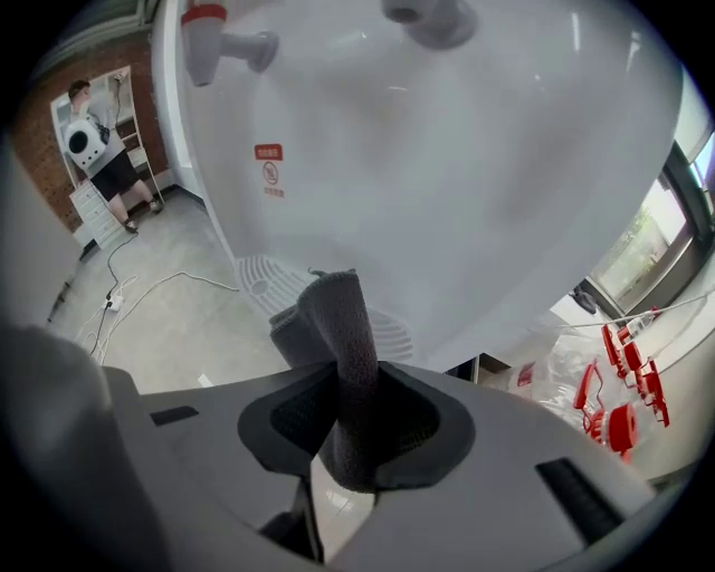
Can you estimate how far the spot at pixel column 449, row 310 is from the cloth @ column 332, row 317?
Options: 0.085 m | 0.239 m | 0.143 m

0.085 m

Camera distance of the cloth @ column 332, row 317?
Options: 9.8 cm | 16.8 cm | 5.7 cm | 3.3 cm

9.8 cm

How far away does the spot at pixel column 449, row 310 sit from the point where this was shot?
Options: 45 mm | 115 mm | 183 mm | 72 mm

115 mm

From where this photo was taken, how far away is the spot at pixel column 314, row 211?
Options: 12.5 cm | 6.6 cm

12.5 cm

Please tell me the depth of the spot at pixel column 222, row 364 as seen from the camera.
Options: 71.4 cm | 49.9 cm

49.9 cm

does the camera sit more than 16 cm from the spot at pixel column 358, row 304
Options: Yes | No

No

